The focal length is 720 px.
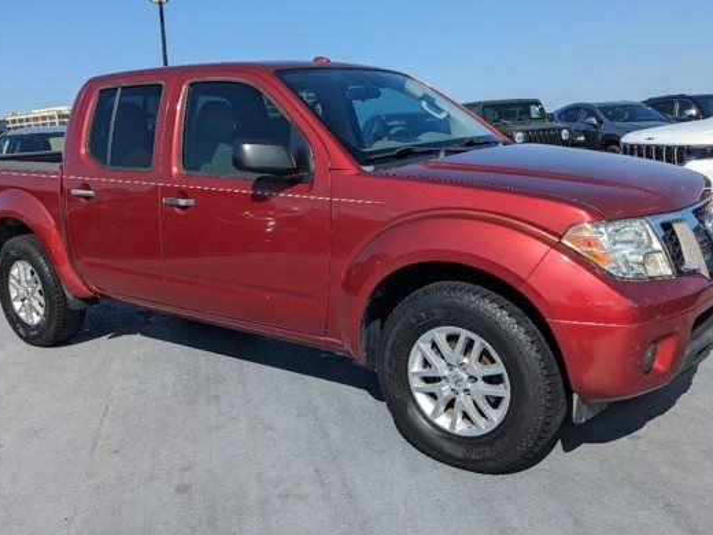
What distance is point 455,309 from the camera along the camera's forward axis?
9.93ft

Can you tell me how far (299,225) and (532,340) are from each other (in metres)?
1.25

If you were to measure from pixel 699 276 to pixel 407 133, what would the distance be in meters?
1.66

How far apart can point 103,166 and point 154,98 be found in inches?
22.3

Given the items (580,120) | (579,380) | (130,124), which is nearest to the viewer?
(579,380)

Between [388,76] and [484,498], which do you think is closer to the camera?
[484,498]

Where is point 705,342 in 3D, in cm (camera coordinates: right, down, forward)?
(146, 31, 303)

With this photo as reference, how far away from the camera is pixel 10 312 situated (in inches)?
208

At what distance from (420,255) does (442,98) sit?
1840 mm

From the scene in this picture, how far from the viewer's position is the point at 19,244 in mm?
5044

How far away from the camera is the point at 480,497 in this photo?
2.97 m

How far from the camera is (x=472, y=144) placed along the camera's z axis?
155 inches

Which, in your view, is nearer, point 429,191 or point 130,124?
point 429,191

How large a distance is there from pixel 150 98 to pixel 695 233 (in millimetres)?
3056

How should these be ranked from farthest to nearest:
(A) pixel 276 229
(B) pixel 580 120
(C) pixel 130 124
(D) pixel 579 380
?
(B) pixel 580 120
(C) pixel 130 124
(A) pixel 276 229
(D) pixel 579 380

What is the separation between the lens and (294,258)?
3.54 meters

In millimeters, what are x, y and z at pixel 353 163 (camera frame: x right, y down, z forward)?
(-16, -485, 3380)

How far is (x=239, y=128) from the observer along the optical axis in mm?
3916

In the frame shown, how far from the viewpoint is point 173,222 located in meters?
4.01

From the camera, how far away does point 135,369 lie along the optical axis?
466 cm

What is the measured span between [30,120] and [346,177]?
3913 centimetres

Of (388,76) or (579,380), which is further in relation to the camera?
(388,76)

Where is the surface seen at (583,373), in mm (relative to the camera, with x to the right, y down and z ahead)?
(877, 411, 2799)
